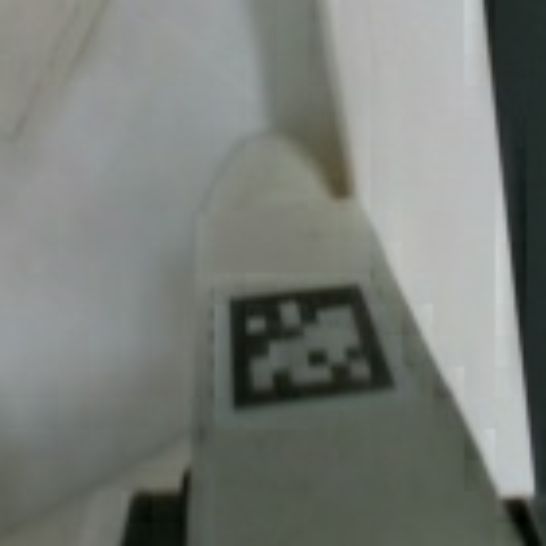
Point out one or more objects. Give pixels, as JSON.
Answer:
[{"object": "leg", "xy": [317, 360]}]

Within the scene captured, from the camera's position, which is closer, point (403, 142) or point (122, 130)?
point (403, 142)

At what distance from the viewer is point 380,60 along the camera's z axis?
0.108m

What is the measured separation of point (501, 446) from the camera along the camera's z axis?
0.126m

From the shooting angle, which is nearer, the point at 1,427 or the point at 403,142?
the point at 403,142

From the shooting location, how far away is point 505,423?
125mm

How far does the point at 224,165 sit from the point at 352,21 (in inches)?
1.60

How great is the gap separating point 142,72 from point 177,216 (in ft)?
0.064

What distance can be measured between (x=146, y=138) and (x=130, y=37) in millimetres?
13

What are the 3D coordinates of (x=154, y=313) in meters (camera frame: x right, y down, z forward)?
(-0.027, 0.005, 0.143)

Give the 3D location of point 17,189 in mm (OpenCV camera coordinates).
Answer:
(-56, -10, 136)

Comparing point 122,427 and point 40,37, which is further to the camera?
point 122,427

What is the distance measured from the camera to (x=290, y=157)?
5.01 inches

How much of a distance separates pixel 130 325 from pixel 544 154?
9.9 centimetres

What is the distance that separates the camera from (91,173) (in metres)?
0.136

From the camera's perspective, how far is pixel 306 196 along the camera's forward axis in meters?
0.119

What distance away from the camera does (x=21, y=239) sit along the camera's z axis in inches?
5.46

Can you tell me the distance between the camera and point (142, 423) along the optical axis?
0.148 metres
